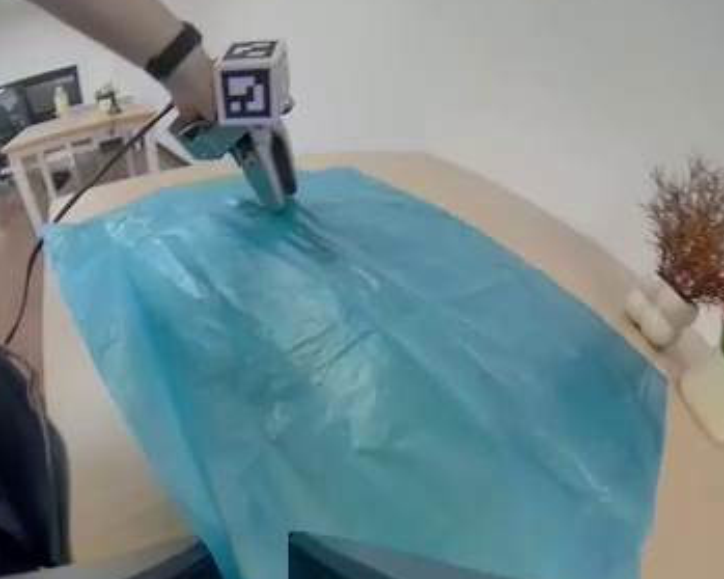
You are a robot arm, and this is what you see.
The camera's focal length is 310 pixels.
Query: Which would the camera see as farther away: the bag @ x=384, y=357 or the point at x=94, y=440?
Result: bag @ x=384, y=357
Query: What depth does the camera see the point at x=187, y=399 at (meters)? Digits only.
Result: 0.159
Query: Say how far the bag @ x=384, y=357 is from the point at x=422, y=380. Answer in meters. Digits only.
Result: 0.030
